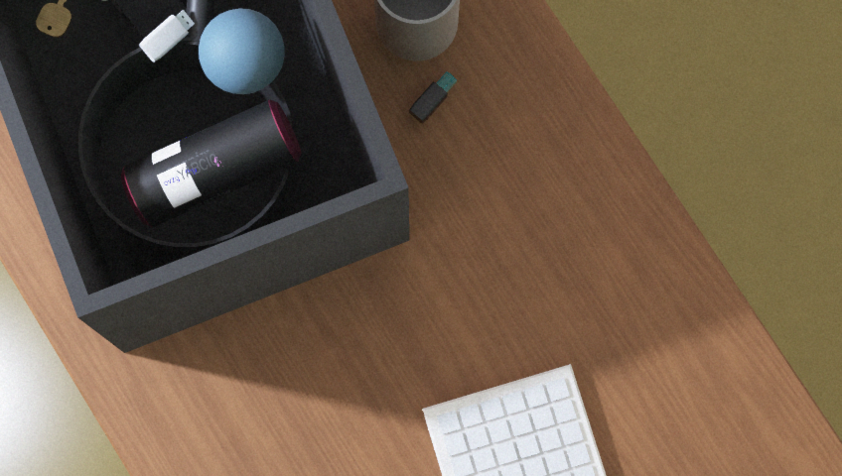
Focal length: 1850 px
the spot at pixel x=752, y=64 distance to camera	2.44 metres
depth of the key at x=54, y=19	1.61 metres
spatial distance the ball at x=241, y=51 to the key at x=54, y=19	0.28 metres
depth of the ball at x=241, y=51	1.41 metres
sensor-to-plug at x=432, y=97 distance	1.59 metres
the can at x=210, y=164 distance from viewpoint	1.42 metres
